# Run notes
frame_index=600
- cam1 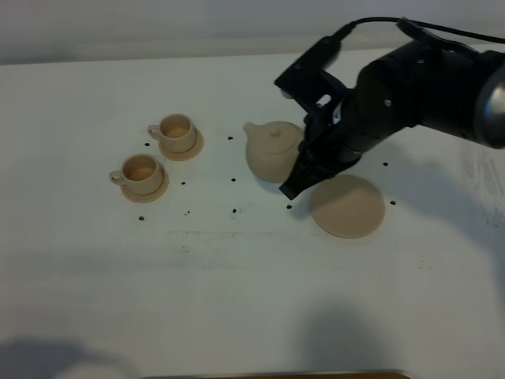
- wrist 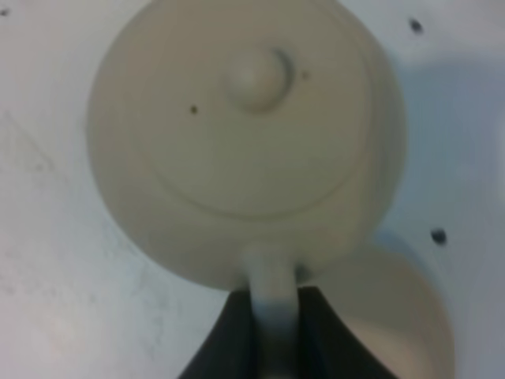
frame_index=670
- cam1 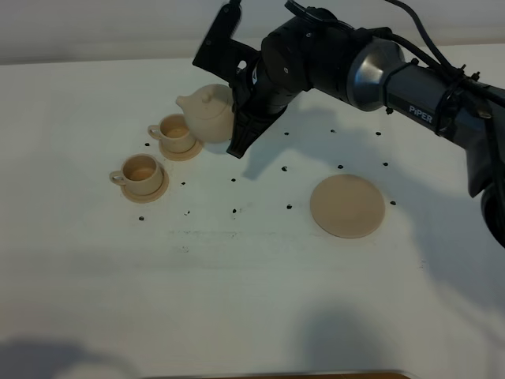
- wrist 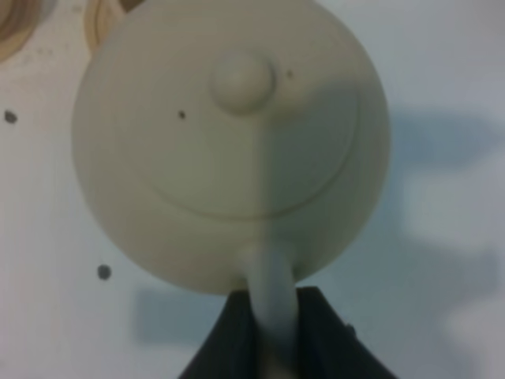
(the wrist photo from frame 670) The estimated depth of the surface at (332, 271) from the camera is 24.6 cm.
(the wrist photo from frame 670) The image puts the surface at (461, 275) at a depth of 26.9 cm.
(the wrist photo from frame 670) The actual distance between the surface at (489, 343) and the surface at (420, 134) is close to 12.7 cm.
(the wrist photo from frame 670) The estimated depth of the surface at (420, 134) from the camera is 26.8 cm.
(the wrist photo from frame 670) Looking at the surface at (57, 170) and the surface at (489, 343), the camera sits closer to the surface at (57, 170).
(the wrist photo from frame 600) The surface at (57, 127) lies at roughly 24.2 cm from the camera.
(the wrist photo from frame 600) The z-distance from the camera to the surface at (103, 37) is 24.5 cm.
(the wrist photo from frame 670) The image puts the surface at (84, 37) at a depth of 22.2 cm.
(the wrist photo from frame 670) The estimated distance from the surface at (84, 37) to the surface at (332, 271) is 16.4 cm.
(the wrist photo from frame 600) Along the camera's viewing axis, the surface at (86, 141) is 24.2 cm out.
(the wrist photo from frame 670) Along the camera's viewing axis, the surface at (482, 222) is 27.3 cm out.
